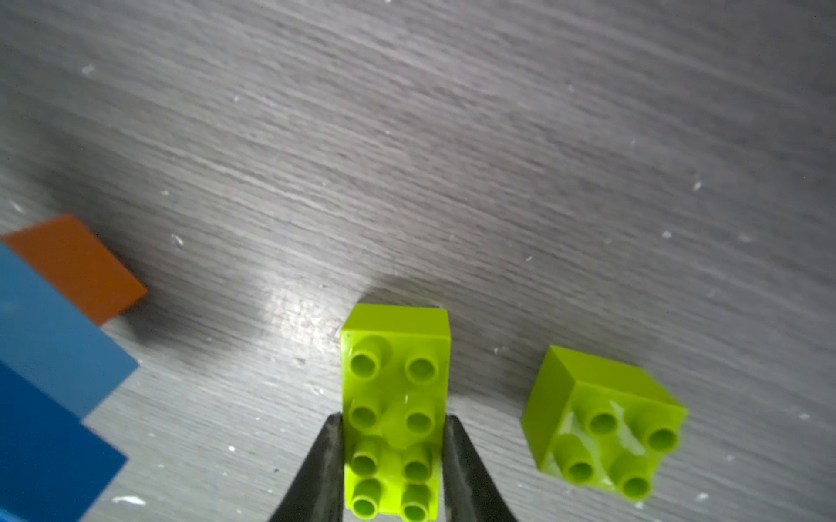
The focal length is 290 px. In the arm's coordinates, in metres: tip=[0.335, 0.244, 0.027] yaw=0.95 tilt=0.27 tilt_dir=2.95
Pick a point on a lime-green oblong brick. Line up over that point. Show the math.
Lime-green oblong brick: at (395, 361)
Going straight down, the gripper lands at: (422, 431)
Gap right in the image ≈ -0.007 m
Gap up in the image ≈ 0.028 m
Image right, in the arm's axes = (cos(yaw), sin(yaw)) = (cos(0.95), sin(0.95)) = (0.582, 0.813)
Image up, in the arm's axes = (-sin(yaw), cos(yaw)) = (-0.813, 0.582)
Move = gap right · image right + gap up · image up = -0.007 · (0.582, 0.813) + 0.028 · (-0.813, 0.582) = (-0.027, 0.011) m
New position = tip + move = (0.335, 0.244) + (-0.027, 0.011) = (0.308, 0.255) m
Length of the move = √((-0.027)² + 0.011²) = 0.029 m
Lined up already (within 0.02 m)? 0.029 ≥ 0.02, so no
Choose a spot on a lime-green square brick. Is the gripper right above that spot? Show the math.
Lime-green square brick: at (602, 425)
Going straight down, the gripper lands at: (422, 431)
Gap right in the image ≈ 0.051 m
Gap up in the image ≈ 0.012 m
Image right, in the arm's axes = (cos(yaw), sin(yaw)) = (cos(0.95), sin(0.95)) = (0.582, 0.813)
Image up, in the arm's axes = (-sin(yaw), cos(yaw)) = (-0.813, 0.582)
Move = gap right · image right + gap up · image up = 0.051 · (0.582, 0.813) + 0.012 · (-0.813, 0.582) = (0.020, 0.048) m
New position = tip + move = (0.335, 0.244) + (0.020, 0.048) = (0.355, 0.292) m
Length of the move = √(0.020² + 0.048²) = 0.052 m
Lined up (within 0.02 m)? 0.052 ≥ 0.02, so no
